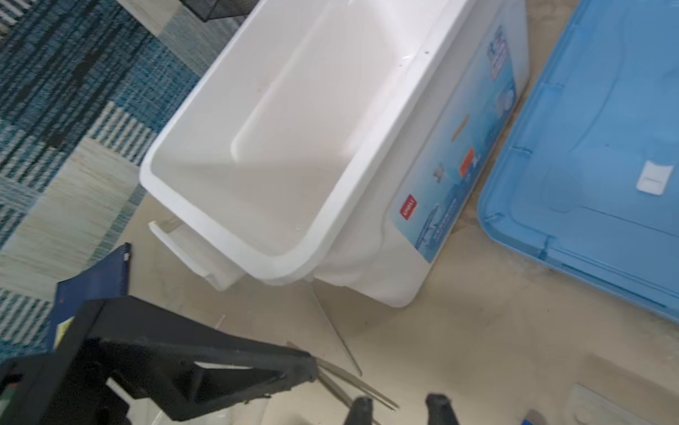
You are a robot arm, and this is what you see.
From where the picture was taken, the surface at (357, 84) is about 45.2 centimetres away.
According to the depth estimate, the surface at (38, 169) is 68.7 centimetres from the camera.
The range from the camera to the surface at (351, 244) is 23.6 centimetres.
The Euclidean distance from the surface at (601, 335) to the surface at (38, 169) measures 80.9 centimetres.
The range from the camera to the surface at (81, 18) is 68.8 centimetres.
